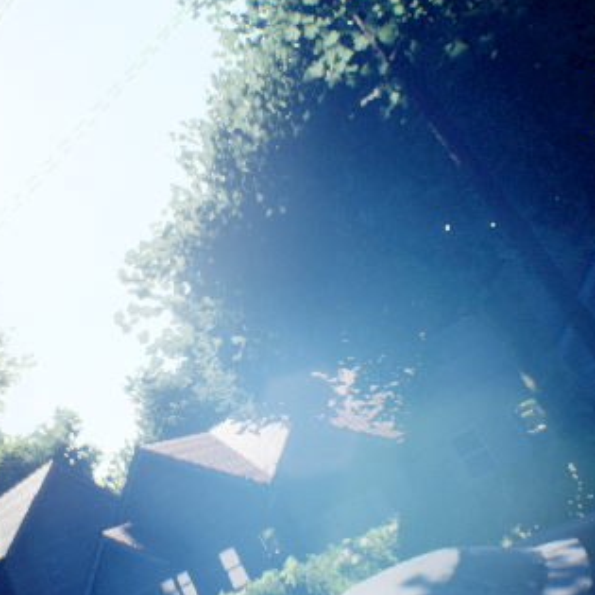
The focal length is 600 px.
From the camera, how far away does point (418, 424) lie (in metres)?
20.1

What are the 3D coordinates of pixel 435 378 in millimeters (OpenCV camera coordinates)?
(4290, 2707, 20049)

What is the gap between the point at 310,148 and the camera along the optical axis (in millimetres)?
10273

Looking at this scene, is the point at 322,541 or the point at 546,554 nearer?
the point at 546,554

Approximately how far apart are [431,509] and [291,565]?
3151 mm

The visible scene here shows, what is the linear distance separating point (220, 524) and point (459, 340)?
11313 millimetres

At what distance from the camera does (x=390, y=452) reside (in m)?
19.3

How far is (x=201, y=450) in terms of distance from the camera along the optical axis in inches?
981

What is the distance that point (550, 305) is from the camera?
62.3 feet

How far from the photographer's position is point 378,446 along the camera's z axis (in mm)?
19369

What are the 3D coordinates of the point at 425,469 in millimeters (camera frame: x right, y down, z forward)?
(4042, 5648, 19871)

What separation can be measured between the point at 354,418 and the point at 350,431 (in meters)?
2.28

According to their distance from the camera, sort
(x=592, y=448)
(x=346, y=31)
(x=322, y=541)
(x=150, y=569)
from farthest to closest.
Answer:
1. (x=150, y=569)
2. (x=322, y=541)
3. (x=592, y=448)
4. (x=346, y=31)

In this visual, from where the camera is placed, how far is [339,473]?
65.0 ft

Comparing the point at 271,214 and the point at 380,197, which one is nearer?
the point at 271,214

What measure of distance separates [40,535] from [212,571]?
12893 millimetres

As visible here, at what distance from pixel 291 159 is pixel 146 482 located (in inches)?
727

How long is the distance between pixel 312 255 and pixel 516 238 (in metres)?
3.27

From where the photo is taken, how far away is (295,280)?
10076 millimetres

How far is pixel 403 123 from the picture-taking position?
328 inches

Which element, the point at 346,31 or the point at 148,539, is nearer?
the point at 346,31

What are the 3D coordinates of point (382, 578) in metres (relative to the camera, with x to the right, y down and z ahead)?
(0.92, 3.17, 6.67)

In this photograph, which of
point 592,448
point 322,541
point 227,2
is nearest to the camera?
point 592,448
